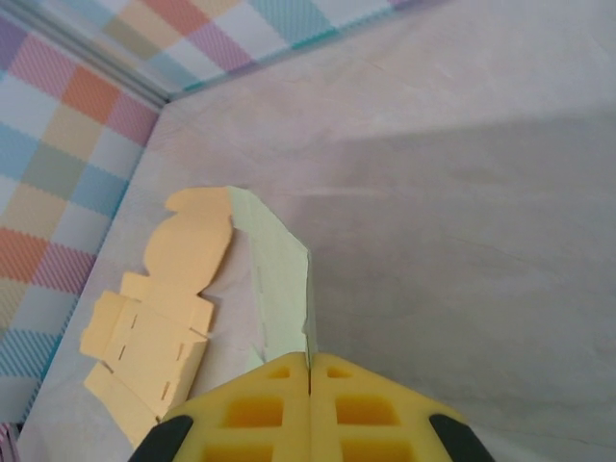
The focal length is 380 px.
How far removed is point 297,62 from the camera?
50.2cm

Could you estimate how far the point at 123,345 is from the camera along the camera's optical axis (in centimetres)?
53.3

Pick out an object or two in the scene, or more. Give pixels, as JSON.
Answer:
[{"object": "green sheet", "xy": [279, 279]}]

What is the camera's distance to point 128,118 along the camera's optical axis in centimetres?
82.6

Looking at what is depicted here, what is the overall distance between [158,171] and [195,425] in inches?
27.27

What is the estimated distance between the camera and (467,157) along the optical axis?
283 millimetres

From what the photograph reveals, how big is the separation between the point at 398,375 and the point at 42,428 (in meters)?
0.65

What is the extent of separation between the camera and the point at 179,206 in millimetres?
573

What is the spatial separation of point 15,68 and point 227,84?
0.40 meters

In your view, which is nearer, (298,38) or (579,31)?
(579,31)

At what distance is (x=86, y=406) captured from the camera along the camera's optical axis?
546 millimetres

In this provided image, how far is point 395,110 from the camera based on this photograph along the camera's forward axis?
351 mm

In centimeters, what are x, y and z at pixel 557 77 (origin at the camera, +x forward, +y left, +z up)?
(25.9, -17.6, 10.7)

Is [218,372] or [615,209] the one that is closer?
[615,209]

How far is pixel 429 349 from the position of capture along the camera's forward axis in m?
0.25

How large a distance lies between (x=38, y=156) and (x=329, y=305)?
0.69m

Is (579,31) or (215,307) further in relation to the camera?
(215,307)

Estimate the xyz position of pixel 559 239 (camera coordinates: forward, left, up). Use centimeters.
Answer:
(22.3, -15.2, -0.4)
